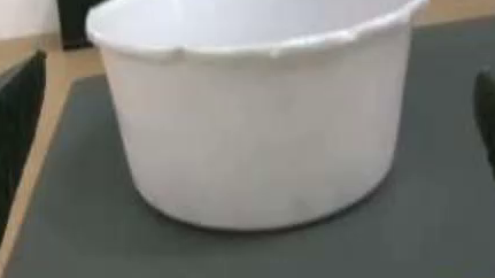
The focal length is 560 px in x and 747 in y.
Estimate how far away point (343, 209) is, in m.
0.349
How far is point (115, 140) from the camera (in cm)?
47.8
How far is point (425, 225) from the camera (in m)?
0.327
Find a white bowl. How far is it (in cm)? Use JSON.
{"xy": [258, 76], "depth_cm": 29.1}
